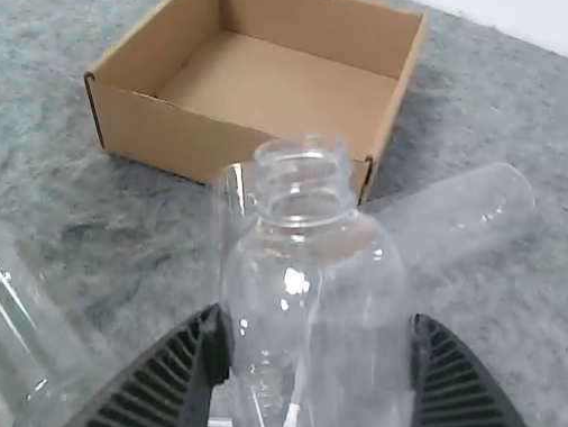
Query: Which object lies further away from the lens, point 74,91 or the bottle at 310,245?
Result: point 74,91
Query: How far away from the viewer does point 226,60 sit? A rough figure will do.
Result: 14 in
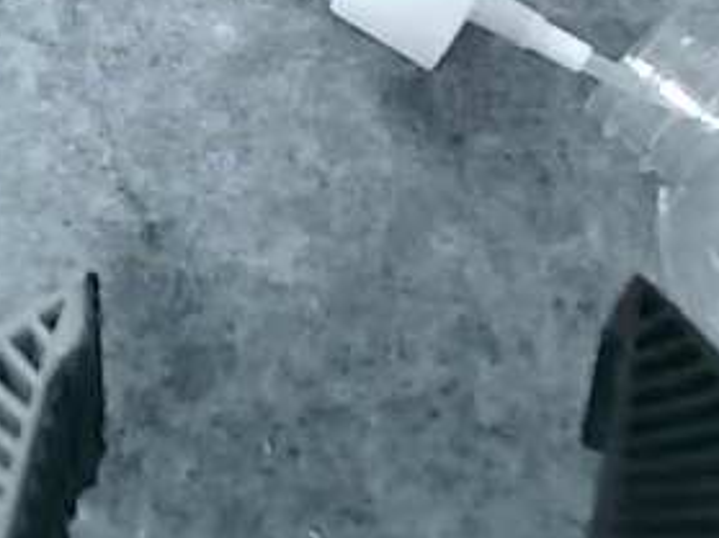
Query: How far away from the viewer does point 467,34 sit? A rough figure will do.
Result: 6 in
